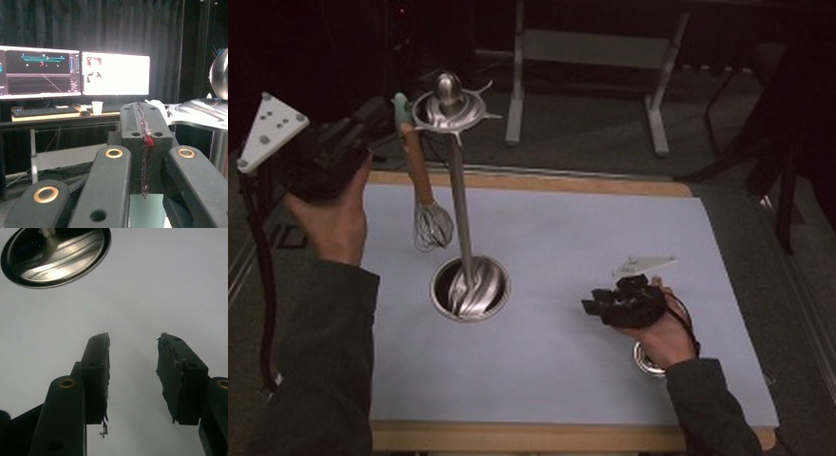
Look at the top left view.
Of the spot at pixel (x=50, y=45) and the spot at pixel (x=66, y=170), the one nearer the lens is the spot at pixel (x=50, y=45).
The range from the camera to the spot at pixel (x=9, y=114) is 5.5 feet.
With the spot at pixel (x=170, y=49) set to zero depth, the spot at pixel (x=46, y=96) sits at -2.9 feet.
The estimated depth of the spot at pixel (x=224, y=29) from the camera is 4.3 feet.
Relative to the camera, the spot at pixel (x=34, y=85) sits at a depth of 4.8 feet.
